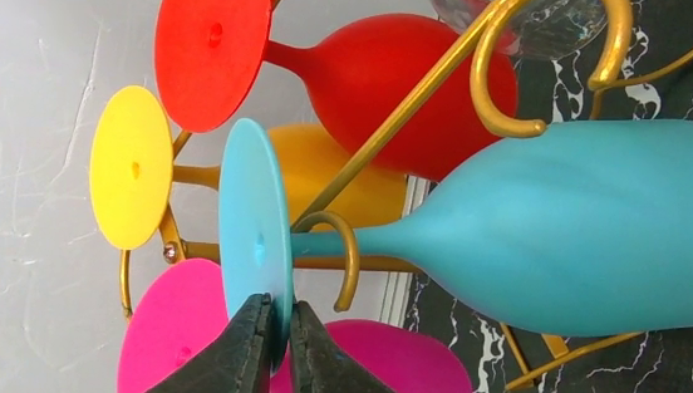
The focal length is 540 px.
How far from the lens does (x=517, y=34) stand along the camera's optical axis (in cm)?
26.8

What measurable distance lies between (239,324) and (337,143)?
199 millimetres

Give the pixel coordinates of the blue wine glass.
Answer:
(570, 231)

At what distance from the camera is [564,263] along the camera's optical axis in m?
0.160

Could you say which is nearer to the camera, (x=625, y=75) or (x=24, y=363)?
(x=24, y=363)

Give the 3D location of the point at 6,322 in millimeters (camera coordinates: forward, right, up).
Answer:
(356, -242, -89)

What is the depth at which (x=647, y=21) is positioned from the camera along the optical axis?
436 millimetres

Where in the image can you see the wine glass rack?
(623,26)

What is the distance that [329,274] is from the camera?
56.6 centimetres

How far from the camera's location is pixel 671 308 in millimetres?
168

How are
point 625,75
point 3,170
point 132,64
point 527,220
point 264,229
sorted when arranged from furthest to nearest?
point 625,75
point 132,64
point 3,170
point 527,220
point 264,229

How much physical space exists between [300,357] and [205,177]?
18.8cm

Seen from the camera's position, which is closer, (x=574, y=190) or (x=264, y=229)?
(x=264, y=229)

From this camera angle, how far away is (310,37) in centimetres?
52.1

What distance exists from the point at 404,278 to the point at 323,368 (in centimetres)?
47.5

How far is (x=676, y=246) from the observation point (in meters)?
0.159

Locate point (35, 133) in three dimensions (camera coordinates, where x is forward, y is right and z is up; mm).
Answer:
(361, -217, 44)

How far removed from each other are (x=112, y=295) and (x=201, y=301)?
25.6 cm

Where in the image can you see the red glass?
(392, 74)

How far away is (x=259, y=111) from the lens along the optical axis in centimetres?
48.8
